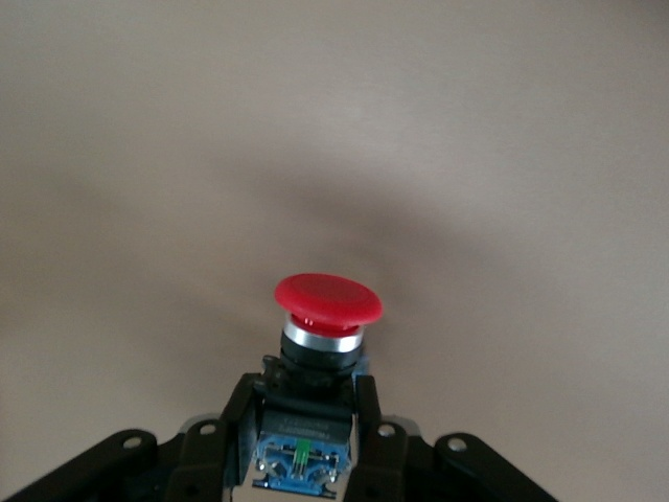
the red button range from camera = 14.3 cm
